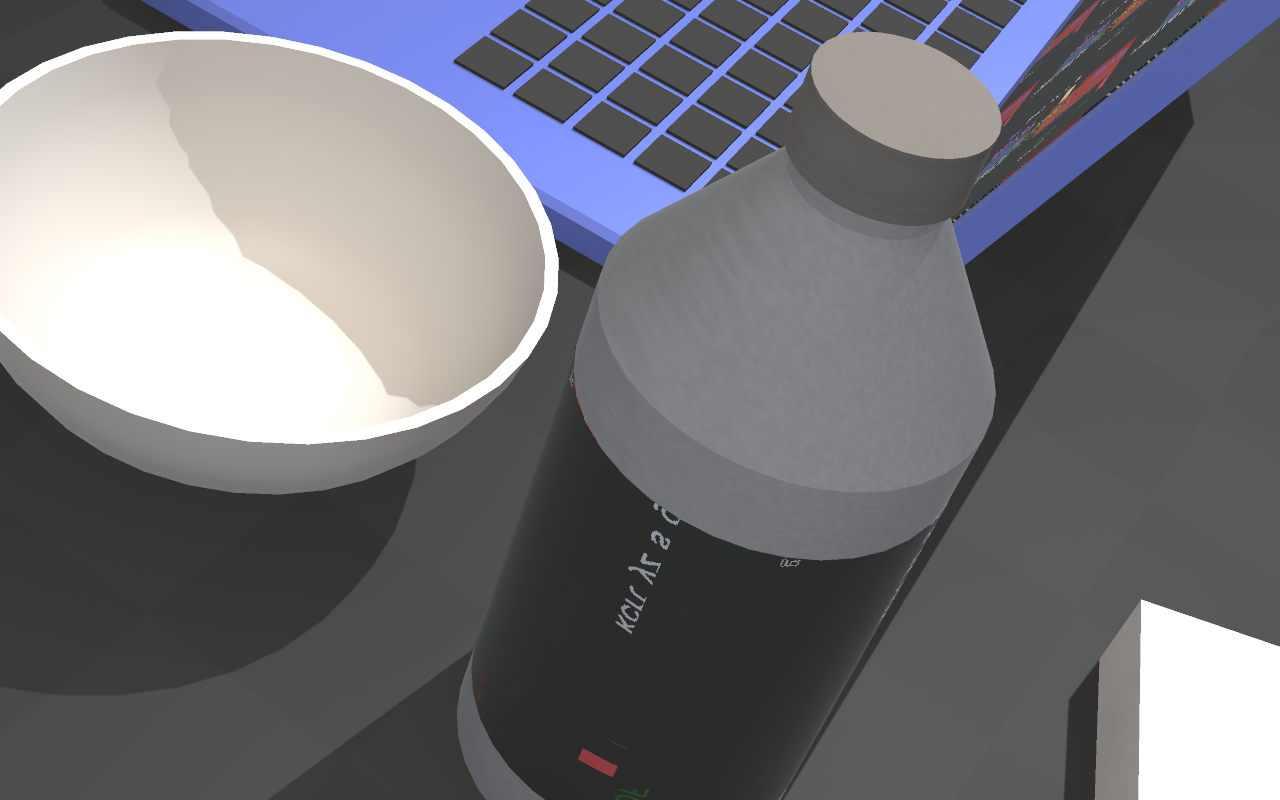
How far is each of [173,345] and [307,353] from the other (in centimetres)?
3.0

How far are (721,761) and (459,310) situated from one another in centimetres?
14.2

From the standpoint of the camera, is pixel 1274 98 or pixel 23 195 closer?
pixel 23 195

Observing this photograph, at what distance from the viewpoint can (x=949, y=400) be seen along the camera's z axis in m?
0.31

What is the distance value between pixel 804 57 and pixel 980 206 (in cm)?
14.7

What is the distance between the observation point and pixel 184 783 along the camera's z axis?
1.229ft

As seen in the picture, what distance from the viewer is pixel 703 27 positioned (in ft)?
1.89

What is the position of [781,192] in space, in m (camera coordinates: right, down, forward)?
(0.022, -0.032, 0.304)

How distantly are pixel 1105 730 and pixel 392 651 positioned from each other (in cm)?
15.8

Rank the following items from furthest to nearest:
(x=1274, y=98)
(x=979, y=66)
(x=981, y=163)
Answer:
(x=1274, y=98), (x=979, y=66), (x=981, y=163)

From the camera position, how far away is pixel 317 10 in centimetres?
53.5

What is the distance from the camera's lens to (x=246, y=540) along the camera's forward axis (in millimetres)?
419

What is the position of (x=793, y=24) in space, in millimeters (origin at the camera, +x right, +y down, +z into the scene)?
(46, -112, 591)

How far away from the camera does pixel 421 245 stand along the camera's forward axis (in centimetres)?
46.8

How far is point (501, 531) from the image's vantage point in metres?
0.44

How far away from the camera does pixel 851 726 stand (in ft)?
1.40

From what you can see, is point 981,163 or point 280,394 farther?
point 280,394
